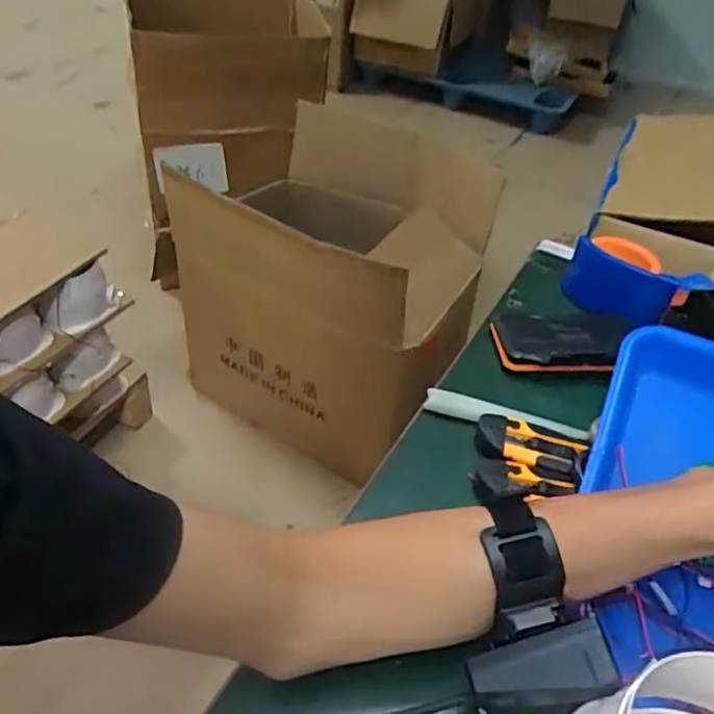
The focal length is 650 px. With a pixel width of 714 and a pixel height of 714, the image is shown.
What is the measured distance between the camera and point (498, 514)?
0.337 m

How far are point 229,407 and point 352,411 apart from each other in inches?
14.34

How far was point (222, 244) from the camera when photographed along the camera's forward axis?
112.5 cm

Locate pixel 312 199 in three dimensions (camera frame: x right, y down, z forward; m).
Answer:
(-0.100, -0.358, 1.466)

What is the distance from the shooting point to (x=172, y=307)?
1778mm

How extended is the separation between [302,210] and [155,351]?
52.1 centimetres

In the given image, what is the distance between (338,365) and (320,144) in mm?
502

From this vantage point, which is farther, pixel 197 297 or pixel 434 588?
pixel 197 297

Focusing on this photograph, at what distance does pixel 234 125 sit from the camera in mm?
1491

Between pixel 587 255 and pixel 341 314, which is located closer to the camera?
pixel 587 255

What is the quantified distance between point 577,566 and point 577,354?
250 mm

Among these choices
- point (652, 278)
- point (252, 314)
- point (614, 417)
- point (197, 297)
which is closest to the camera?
point (614, 417)

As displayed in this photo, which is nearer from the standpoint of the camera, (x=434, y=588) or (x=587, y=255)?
(x=434, y=588)

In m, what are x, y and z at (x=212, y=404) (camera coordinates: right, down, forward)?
(-0.327, 0.108, 1.467)

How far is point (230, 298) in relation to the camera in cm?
120.2

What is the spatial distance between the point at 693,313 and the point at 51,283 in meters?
0.984

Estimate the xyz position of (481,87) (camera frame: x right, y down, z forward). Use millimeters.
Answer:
(508, -1099, 2640)

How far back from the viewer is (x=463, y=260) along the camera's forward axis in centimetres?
133.6

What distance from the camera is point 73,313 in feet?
3.582

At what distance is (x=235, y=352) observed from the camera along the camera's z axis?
1.302 metres

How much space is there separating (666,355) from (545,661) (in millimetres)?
241

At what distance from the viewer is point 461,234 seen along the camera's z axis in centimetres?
128.1

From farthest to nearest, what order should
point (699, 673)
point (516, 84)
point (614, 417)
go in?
point (516, 84) → point (614, 417) → point (699, 673)
